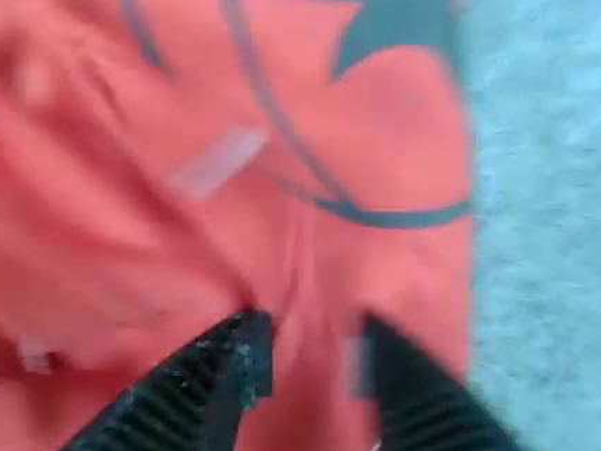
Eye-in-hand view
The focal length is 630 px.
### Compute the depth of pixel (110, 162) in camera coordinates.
0.155 meters

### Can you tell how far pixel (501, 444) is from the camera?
0.092 meters

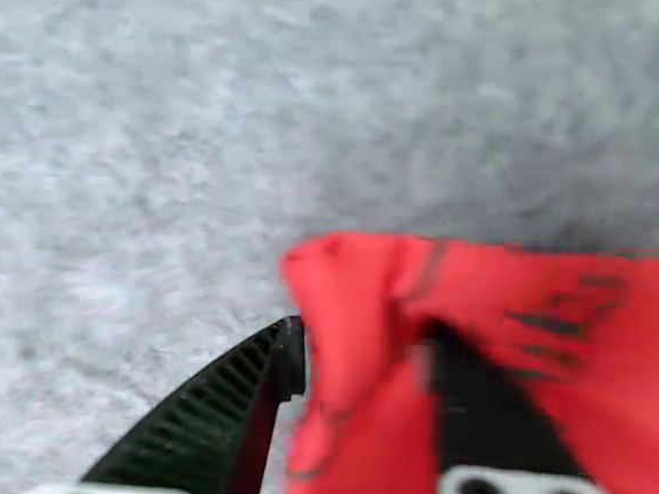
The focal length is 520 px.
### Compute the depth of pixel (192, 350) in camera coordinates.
0.131 meters

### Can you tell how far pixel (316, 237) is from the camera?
0.121 meters

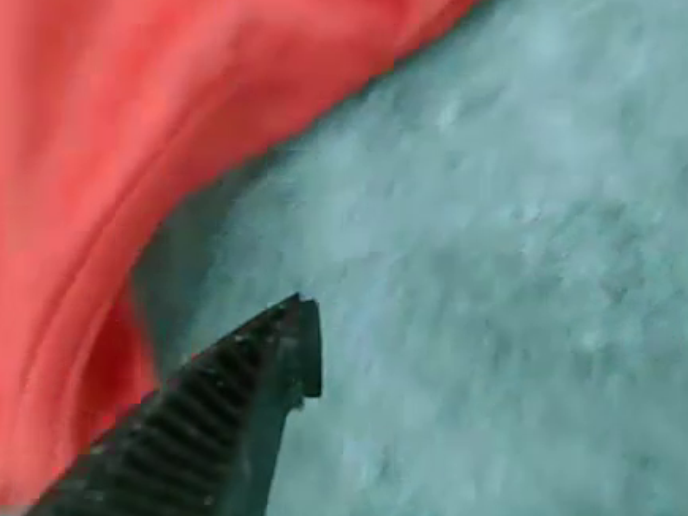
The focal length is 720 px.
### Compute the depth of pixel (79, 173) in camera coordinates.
0.155 meters

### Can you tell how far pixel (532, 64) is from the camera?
0.180 meters

